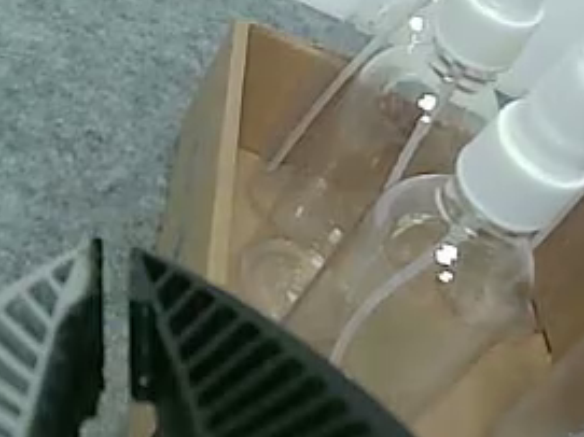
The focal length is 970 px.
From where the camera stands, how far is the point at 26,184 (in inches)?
13.62

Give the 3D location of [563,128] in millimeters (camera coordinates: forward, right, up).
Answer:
(205, 56, 19)

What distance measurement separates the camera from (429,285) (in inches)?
9.62

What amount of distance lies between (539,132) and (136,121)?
0.22m

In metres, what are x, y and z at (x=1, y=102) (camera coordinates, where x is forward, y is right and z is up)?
(0.372, -0.114, 0.045)

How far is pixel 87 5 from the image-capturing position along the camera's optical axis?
0.45 metres

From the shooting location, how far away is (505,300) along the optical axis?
0.24 metres

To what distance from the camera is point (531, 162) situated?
214 millimetres

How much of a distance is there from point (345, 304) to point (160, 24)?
0.777 feet

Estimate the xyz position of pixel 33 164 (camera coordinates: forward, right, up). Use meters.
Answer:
(0.355, -0.096, 0.020)

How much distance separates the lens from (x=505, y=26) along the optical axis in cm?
28.1

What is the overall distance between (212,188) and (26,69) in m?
0.14

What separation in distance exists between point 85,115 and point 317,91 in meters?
0.10

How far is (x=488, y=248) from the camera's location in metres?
0.23

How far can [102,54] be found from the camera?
0.42 m

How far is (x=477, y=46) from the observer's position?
0.29 meters
